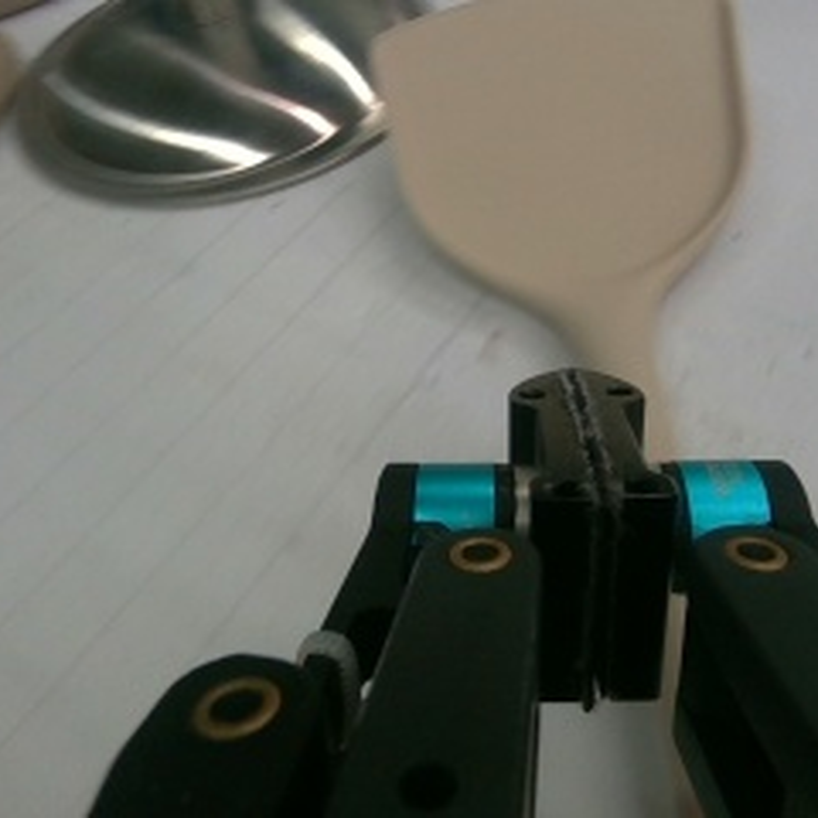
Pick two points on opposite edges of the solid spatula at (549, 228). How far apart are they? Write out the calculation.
Physical size ≈ 7.5 cm
Edges: (420, 228), (717, 228)
Size in the image = 717 − 420 = 297 px
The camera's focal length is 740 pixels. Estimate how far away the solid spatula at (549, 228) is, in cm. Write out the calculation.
Depth = focal length × physical size ÷ size in the image = 740 × 7.5 ÷ 297 = 18.7 cm
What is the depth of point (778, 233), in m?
0.196
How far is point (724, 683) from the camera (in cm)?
6.3
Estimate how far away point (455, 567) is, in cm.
6.7
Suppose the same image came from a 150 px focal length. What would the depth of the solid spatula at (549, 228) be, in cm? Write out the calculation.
Depth = focal length × physical size ÷ size in the image = 150 × 7.5 ÷ 297 = 3.8 cm
